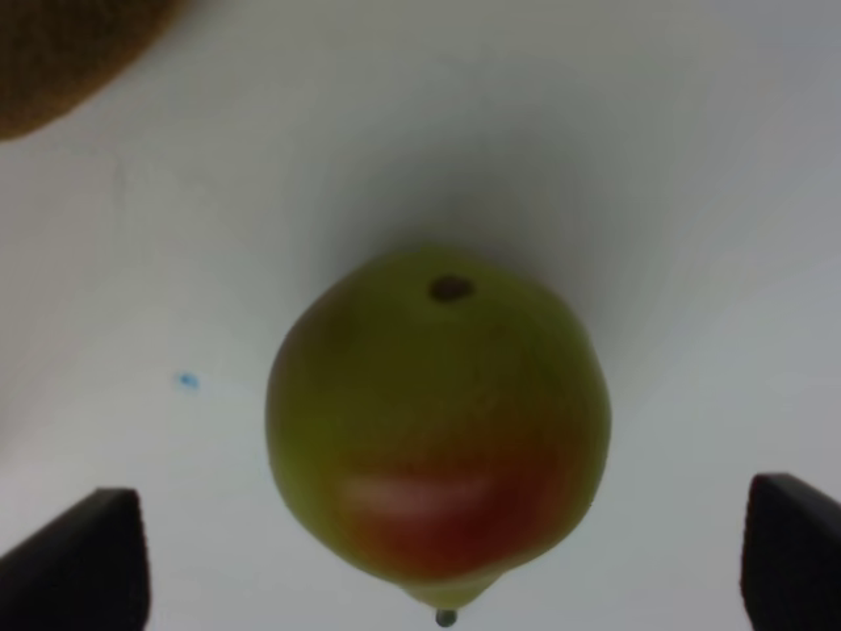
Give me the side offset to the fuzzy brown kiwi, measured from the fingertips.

Roughly 0.065 m left for the fuzzy brown kiwi.

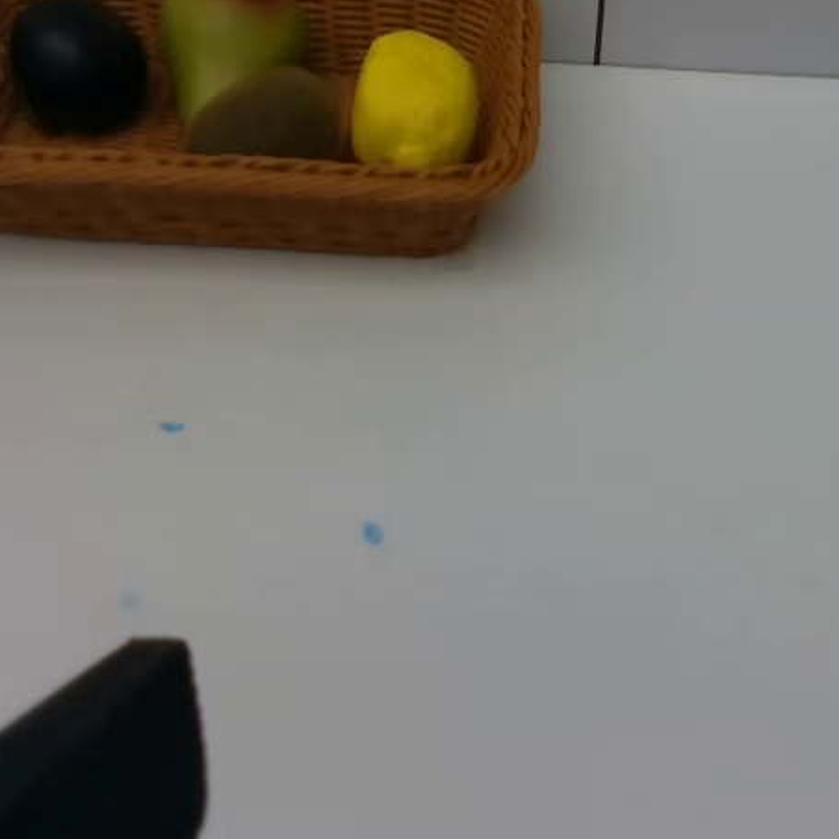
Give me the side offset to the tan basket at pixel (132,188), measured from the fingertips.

Roughly 0.195 m left for the tan basket.

